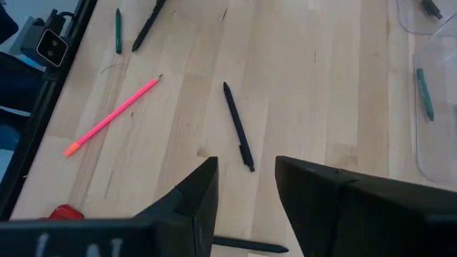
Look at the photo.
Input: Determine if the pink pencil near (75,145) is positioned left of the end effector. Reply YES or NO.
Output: YES
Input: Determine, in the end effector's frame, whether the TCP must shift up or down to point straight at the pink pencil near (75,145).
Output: down
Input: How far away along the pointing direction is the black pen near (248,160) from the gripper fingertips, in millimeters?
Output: ~203 millimeters
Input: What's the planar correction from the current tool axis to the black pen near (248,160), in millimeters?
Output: 16 millimeters right; 108 millimeters down
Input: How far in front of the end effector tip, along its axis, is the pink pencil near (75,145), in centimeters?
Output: ~21.3 centimeters
